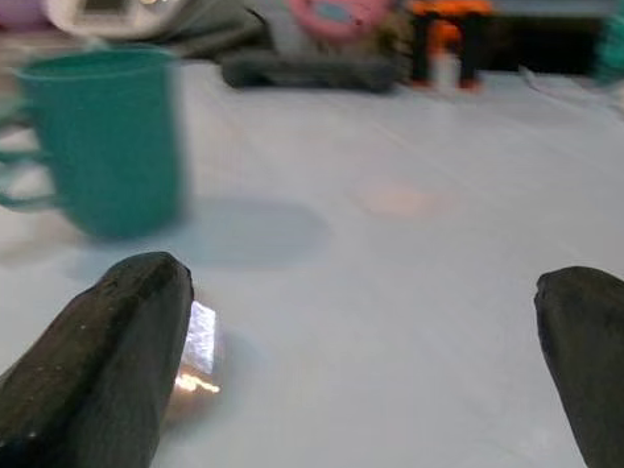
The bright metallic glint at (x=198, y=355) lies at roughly 8.3 in from the camera.
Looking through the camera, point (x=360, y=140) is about 17.9 in away.
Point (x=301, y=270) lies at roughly 11.0 in from the camera.
